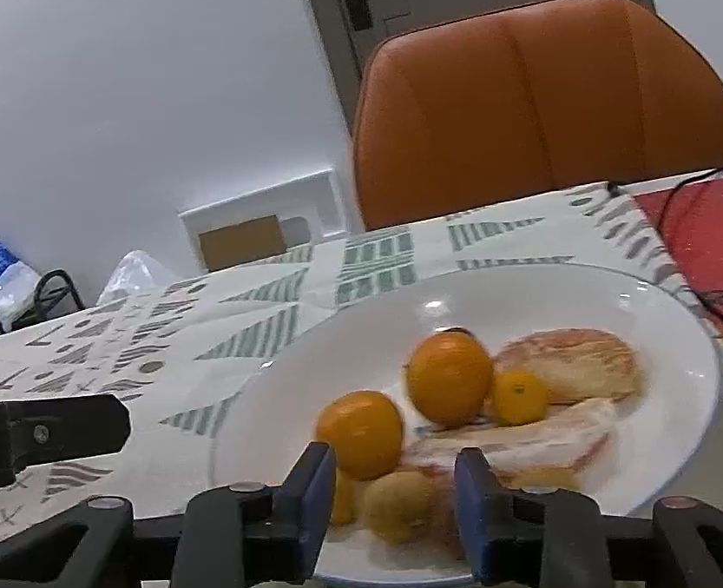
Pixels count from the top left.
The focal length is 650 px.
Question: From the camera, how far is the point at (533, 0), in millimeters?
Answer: 1528 mm

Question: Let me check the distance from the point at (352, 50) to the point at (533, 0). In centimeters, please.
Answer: 49.6 cm

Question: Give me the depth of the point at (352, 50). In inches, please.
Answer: 64.2 in

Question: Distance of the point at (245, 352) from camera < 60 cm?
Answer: Yep

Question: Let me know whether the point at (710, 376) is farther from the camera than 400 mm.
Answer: Nope

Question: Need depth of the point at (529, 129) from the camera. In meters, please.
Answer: 0.771 m

